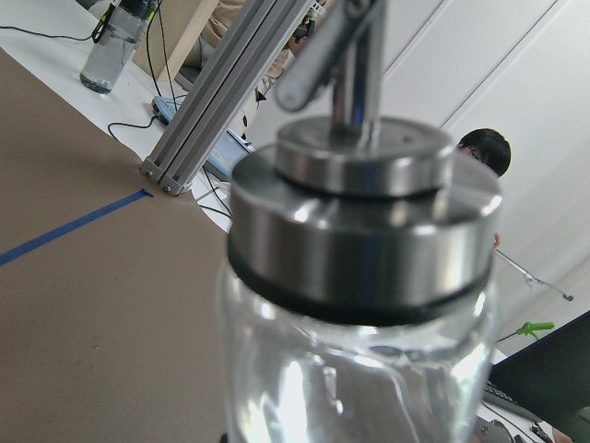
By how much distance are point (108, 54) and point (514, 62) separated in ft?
6.579

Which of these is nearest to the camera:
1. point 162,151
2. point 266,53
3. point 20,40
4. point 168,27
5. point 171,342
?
point 171,342

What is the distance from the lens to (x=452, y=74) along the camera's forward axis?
2.237 metres

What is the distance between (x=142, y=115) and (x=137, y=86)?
16.1 centimetres

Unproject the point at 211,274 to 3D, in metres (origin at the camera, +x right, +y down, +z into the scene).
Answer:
(-0.106, 0.068, 0.533)

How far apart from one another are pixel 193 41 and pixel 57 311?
3.495 ft

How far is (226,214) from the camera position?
34.42 inches

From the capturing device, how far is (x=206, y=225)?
0.607m

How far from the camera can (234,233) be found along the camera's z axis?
331 mm

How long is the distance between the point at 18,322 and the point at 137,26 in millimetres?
742

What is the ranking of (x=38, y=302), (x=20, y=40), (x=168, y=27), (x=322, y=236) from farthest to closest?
(x=168, y=27), (x=20, y=40), (x=38, y=302), (x=322, y=236)

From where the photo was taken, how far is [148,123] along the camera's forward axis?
3.220 ft

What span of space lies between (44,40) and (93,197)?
2.242 ft

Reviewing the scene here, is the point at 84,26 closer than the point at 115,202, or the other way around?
the point at 115,202

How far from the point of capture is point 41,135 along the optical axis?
1.727ft

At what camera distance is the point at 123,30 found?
879 millimetres

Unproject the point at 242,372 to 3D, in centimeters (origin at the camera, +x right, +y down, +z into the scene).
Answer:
(-3.3, 9.5, 26.7)

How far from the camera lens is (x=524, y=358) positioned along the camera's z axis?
2.321 feet

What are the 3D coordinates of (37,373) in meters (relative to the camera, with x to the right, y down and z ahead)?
(-0.191, 0.113, 0.314)

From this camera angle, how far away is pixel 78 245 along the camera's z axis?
43.1cm

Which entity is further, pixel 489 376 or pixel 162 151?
pixel 489 376

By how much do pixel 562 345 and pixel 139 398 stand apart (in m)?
0.654

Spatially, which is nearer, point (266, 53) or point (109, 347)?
point (109, 347)
